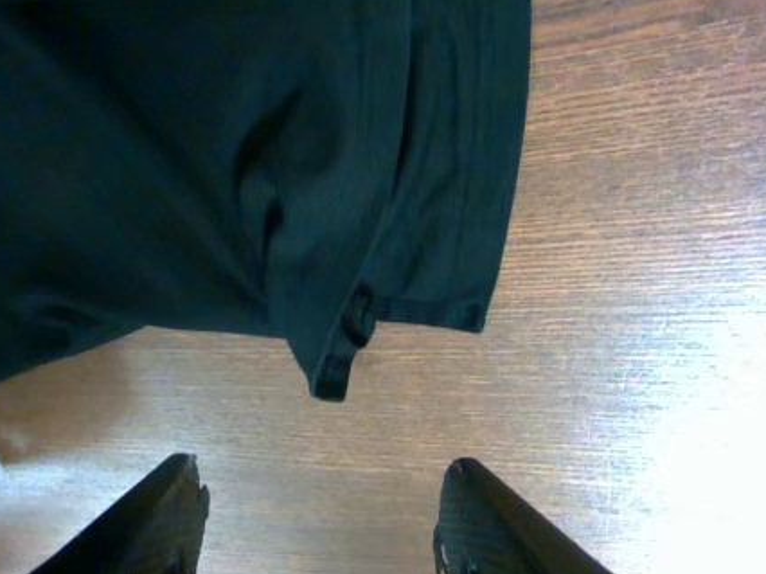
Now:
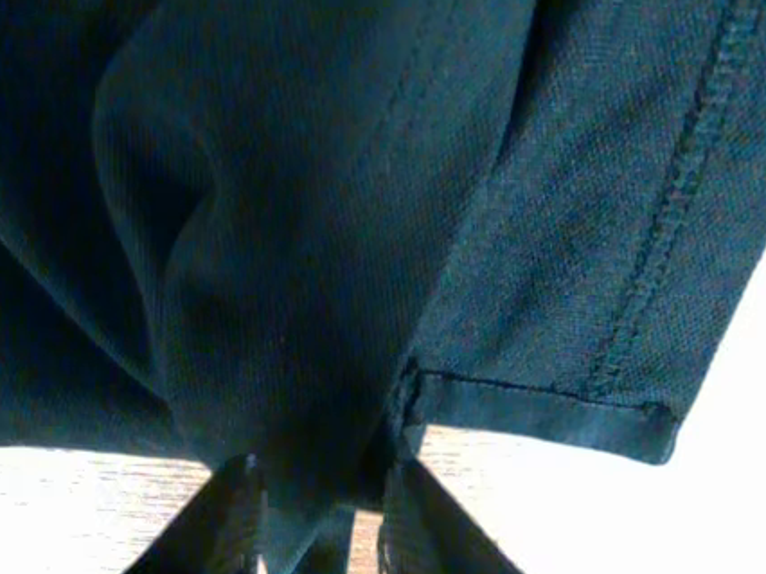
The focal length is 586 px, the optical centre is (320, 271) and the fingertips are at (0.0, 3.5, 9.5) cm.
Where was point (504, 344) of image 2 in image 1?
[409, 283]
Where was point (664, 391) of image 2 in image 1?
[477, 299]
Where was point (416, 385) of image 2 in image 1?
[370, 299]
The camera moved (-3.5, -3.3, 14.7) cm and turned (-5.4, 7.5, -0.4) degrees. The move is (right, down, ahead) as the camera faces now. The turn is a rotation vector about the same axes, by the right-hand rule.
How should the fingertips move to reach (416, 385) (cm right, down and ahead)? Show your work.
In image 1: (370, 299)
Lens distortion: small
With the camera's turn undone = (370, 299) rotated by (5.4, -7.5, 0.4) degrees = (293, 244)
Parallax in y = 244 - 385 = -141 px
Pixels from centre = 244 - 271 = -27 px
Depth = (focal length * move down - pixels from centre * move ahead) / parallax = (586 * (-3.3) - (-27) * 14.7) / (-141) = (-1933.8 - (-396.9)) / (-141) = -1536.9 / (-141) = 10.9 cm
Right of the camera = (x - centre x) * depth / focal length = (416 - 320) * 10.9 / 586 = 1.8 cm
Down from the camera = (y - centre y) * depth / focal length = (385 - 271) * 10.9 / 586 = 2.1 cm
From the fingertips = (right, down, depth) - fingertips = (1.8, 2.1, 10.9) - (0.0, 3.5, 9.5) = (1.8, -1.4, 1.4) cm
Would the fingertips close on that exact spot? no
